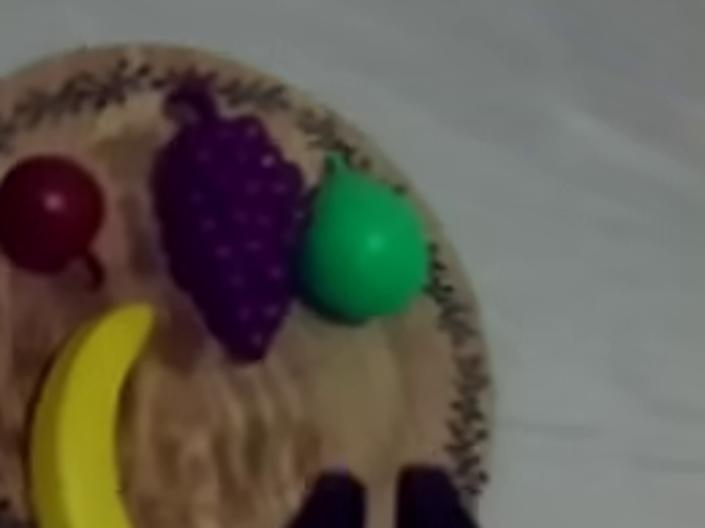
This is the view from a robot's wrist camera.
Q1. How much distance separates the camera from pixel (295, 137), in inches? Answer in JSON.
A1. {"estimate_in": 21.1}

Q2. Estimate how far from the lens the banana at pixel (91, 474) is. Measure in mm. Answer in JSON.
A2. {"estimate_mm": 381}

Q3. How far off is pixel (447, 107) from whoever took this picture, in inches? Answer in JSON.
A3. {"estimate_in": 24.0}

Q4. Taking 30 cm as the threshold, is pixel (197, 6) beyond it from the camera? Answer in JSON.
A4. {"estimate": true}

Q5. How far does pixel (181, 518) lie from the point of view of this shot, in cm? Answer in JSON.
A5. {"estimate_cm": 43.1}

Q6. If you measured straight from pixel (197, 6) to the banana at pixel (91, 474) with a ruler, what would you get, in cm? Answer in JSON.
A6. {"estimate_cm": 26.8}

